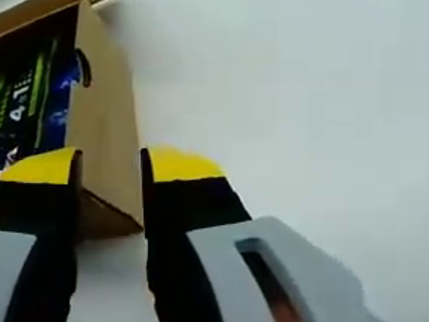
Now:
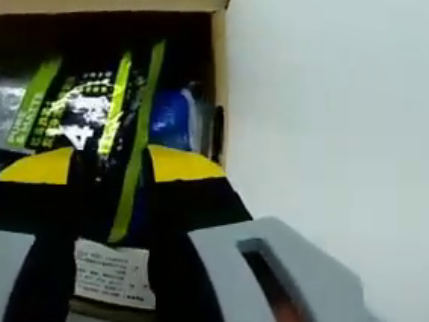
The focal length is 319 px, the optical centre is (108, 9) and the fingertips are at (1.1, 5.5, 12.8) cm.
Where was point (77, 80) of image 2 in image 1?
[12, 92]
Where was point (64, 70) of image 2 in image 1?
[4, 89]
